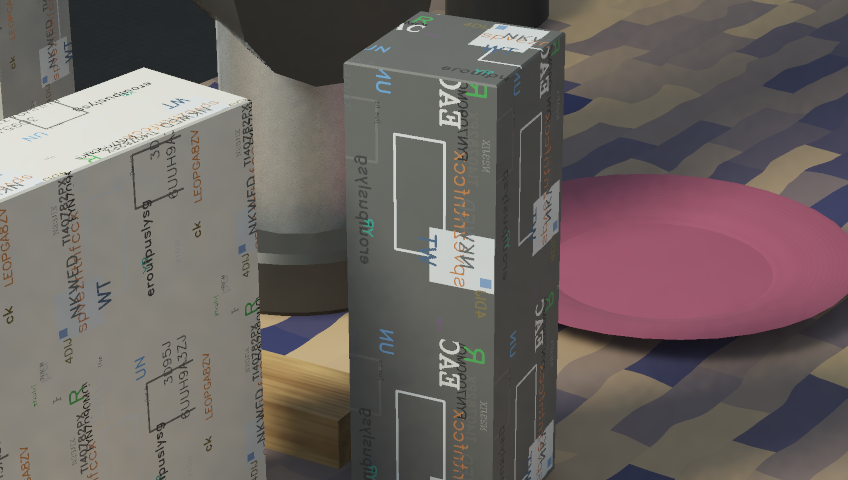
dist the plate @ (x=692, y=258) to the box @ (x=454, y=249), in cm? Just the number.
33.0

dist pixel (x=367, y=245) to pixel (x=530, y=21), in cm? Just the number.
66.2

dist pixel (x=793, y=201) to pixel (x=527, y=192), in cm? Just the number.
37.0

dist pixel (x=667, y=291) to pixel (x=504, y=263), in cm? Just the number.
27.9

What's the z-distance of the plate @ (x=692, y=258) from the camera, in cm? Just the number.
116.2

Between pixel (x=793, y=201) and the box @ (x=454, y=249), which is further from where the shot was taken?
pixel (x=793, y=201)

